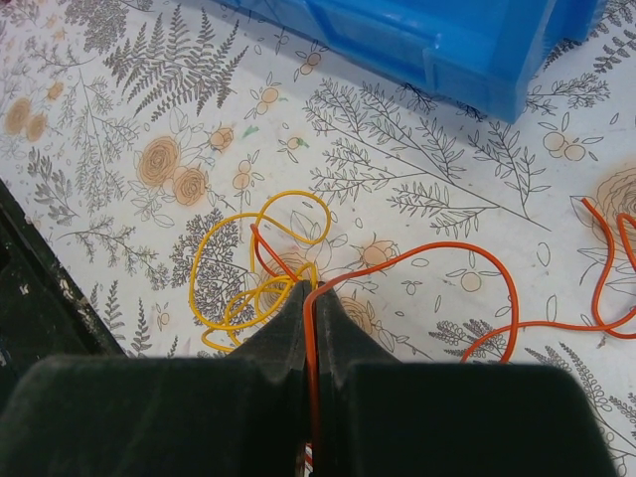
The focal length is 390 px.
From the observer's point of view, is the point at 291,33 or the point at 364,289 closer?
the point at 364,289

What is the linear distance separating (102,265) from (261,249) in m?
0.14

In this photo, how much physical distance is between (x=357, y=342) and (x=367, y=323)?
0.372 feet

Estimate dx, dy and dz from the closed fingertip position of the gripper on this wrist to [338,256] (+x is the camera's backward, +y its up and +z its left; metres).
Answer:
(-0.064, 0.011, -0.012)

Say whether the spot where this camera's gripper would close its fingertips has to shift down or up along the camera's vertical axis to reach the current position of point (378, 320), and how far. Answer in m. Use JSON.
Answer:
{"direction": "down", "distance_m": 0.020}

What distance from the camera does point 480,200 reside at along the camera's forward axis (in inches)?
7.48

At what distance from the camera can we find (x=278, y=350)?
83mm

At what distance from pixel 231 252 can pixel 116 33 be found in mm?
254

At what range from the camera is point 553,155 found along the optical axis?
0.18 meters

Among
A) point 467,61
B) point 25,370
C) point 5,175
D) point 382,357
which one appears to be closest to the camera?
point 382,357

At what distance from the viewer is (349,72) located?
9.32 inches

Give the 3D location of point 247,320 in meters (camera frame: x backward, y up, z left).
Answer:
(-0.227, -0.045, 0.041)

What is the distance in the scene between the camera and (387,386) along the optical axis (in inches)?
1.28

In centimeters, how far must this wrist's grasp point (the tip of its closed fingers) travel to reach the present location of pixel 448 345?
7.6

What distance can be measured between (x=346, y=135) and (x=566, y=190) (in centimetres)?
11.7

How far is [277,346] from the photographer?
85mm

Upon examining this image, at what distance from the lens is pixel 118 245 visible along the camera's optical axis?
28.5 centimetres

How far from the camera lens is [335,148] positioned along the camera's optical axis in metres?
0.23

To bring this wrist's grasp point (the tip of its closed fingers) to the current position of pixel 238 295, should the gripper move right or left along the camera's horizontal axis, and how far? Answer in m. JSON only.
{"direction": "left", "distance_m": 0.046}

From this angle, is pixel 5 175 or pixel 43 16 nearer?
pixel 5 175

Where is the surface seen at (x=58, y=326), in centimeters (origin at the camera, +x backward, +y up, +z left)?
(-30.0, -6.5, 20.2)

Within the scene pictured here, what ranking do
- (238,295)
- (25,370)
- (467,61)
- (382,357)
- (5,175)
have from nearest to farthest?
(382,357), (467,61), (238,295), (25,370), (5,175)

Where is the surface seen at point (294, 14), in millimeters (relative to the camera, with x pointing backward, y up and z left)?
(-209, 123, 13)

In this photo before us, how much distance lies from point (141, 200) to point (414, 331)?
21.5 cm

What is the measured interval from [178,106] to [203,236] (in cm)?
10.9

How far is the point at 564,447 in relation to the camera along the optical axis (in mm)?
29

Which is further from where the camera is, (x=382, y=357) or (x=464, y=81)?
(x=464, y=81)
